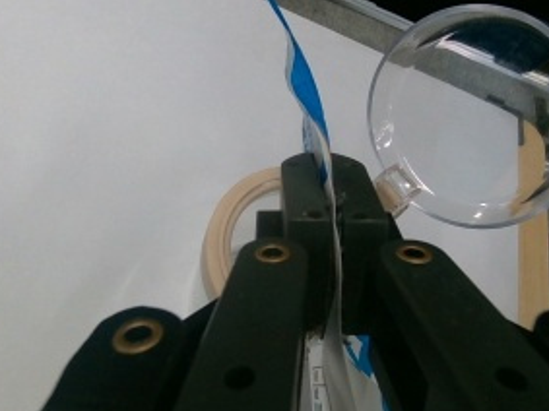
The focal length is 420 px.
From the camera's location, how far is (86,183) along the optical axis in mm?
259

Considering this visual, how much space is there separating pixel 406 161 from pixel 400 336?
4.73 inches

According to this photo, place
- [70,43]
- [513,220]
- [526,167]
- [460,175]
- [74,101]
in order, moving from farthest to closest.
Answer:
[526,167] → [460,175] → [70,43] → [74,101] → [513,220]

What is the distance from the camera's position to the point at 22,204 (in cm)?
24.4

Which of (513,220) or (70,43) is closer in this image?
(513,220)

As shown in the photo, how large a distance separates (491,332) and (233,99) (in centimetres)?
28.1

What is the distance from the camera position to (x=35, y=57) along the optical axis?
0.290m

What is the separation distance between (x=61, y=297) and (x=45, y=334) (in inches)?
0.76

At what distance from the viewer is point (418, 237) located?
30.0cm

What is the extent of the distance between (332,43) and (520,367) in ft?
1.179

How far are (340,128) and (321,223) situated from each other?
251mm

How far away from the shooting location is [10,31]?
0.295 meters

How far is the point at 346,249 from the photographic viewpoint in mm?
91

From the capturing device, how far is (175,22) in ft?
1.101

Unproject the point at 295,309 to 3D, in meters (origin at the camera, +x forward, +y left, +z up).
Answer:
(0.065, -0.003, -0.016)

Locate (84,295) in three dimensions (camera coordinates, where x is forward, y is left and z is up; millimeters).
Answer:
(230, 102, -48)

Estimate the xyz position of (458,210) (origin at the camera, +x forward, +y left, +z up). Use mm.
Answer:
(161, -72, -2)

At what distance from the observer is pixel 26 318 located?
21.9 cm

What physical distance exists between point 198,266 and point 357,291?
0.174 meters

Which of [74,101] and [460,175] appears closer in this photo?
[74,101]

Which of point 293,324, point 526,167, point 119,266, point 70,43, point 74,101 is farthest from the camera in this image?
point 526,167

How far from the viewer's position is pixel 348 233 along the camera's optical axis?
0.295 ft

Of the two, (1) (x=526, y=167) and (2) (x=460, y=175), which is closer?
(2) (x=460, y=175)
